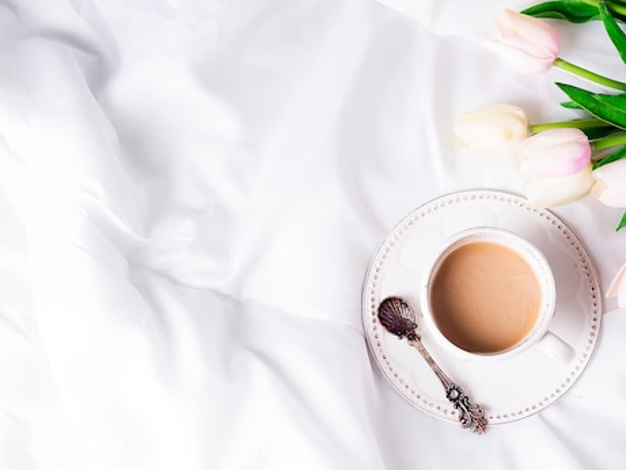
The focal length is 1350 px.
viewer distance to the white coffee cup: 87.3 centimetres
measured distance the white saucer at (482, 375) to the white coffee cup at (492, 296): 5.3 centimetres
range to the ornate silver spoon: 88.4 centimetres
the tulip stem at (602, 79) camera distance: 81.6 centimetres
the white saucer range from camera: 88.2 centimetres
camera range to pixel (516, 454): 89.4 centimetres
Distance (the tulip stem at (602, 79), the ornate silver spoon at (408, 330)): 20.4 centimetres
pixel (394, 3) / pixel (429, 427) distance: 27.9 centimetres
